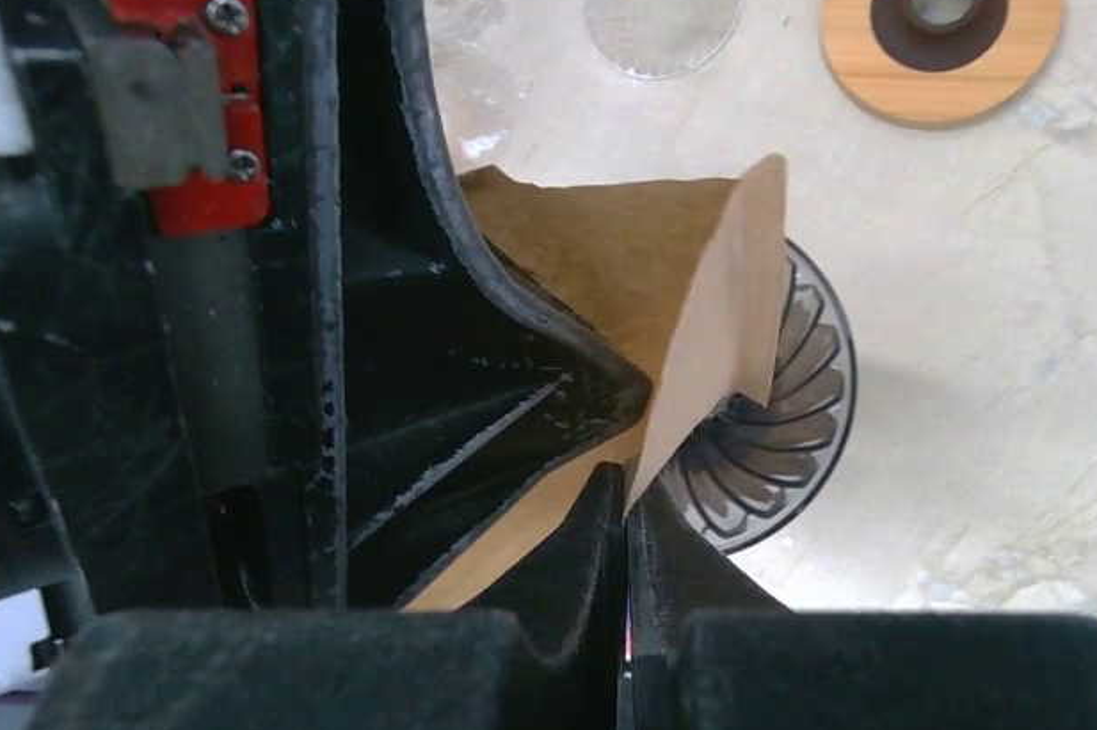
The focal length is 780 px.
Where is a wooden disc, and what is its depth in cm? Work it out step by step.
Pixel: (930, 100)
Endpoints: (824, 43), (1055, 43)
Apparent size = 1055 - 824 = 231 px
True size: about 11.5 cm
Distance = focal length * true size / apparent size = 780 * 11.5 / 231 = 38.8 cm
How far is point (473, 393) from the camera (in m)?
0.12
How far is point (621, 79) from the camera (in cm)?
44.8
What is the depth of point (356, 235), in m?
0.08
